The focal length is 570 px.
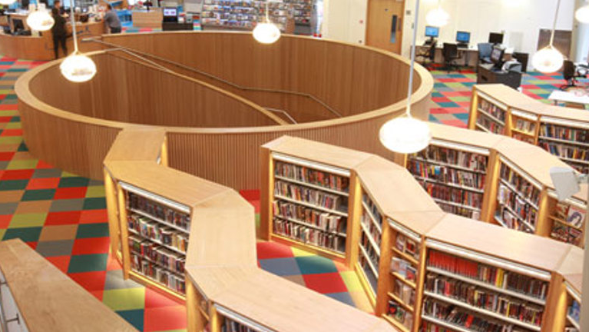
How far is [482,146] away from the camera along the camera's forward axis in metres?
7.84

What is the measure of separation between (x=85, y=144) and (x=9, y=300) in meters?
4.42

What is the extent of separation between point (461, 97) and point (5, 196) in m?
11.3

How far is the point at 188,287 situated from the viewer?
5.12 meters

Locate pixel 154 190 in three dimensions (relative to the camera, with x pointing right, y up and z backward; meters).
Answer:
(-1.56, -0.28, -6.41)

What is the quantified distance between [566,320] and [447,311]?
1.16 m

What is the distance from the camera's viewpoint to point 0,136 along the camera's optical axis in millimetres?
11590

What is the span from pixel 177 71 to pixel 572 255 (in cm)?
1167

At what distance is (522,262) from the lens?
5.16 meters

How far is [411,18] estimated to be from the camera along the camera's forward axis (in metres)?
18.2

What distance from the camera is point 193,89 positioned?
13.1 m

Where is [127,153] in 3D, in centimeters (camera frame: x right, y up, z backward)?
(-219, 17, -754)

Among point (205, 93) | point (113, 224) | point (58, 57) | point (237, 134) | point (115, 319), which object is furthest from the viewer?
point (58, 57)

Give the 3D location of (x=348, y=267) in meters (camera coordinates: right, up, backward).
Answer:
(0.70, -1.32, -7.47)

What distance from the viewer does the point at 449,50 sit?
18.0m

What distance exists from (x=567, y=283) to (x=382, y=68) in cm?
852

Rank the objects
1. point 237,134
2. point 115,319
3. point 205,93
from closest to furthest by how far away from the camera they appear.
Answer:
point 115,319
point 237,134
point 205,93

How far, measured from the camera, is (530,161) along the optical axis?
24.3 feet

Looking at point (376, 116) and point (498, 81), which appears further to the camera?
point (498, 81)

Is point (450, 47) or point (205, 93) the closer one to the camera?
point (205, 93)

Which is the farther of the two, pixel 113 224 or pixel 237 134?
pixel 237 134

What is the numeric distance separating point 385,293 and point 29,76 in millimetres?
8669

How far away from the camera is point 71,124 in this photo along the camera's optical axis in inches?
370
